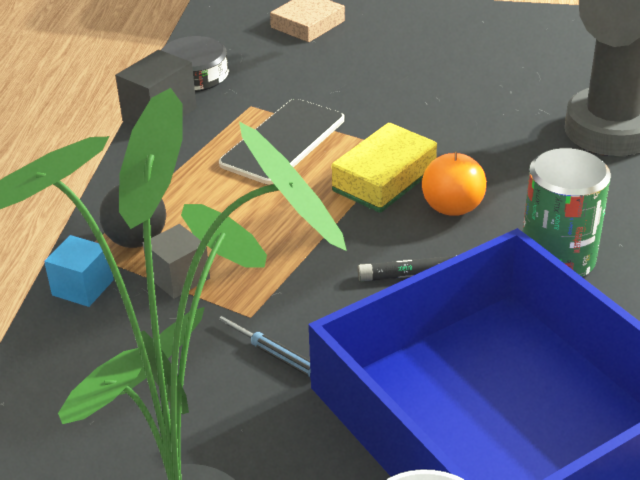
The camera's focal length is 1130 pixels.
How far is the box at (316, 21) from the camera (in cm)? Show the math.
True size ≈ 9.9 cm
Endpoints: (270, 21), (344, 21)
Size in the image = 344 - 270 = 74 px
Depth = focal length * true size / size in the image = 1130 * 9.9 / 74 = 151.2 cm
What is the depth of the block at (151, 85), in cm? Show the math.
True size ≈ 8.8 cm
Endpoints: (118, 92), (193, 78)
Size in the image = sqrt((193 - 118)^2 + (92 - 78)^2) = 76 px
Depth = focal length * true size / size in the image = 1130 * 8.8 / 76 = 130.8 cm
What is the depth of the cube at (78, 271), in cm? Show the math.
True size ≈ 6.0 cm
Endpoints: (56, 249), (100, 294)
Size in the image = sqrt((100 - 56)^2 + (294 - 249)^2) = 63 px
Depth = focal length * true size / size in the image = 1130 * 6.0 / 63 = 107.6 cm
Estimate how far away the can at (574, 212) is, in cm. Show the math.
True size ≈ 7.2 cm
Endpoints: (526, 204), (603, 217)
Size in the image = sqrt((603 - 526)^2 + (217 - 204)^2) = 78 px
Depth = focal length * true size / size in the image = 1130 * 7.2 / 78 = 104.3 cm
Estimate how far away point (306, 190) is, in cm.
60.2
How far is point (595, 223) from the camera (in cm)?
105.1
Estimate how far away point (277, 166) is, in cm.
59.5
